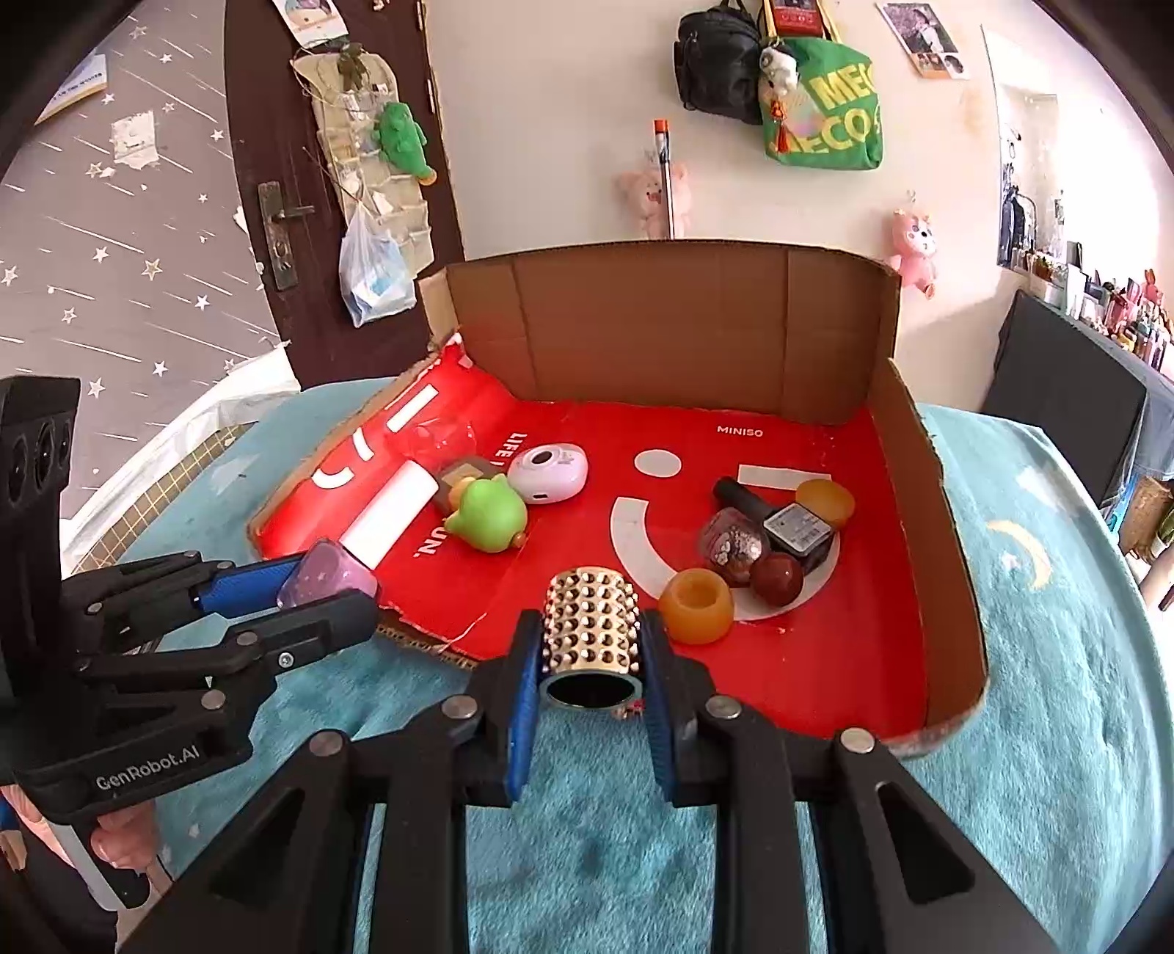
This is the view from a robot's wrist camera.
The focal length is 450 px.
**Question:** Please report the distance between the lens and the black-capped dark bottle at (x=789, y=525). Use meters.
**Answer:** 0.218 m.

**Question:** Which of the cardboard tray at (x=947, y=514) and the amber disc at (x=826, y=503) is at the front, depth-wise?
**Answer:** That's the cardboard tray.

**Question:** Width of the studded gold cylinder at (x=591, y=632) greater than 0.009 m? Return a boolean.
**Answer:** true

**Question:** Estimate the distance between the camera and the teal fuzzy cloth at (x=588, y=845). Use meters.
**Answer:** The teal fuzzy cloth at (x=588, y=845) sits about 0.137 m away.

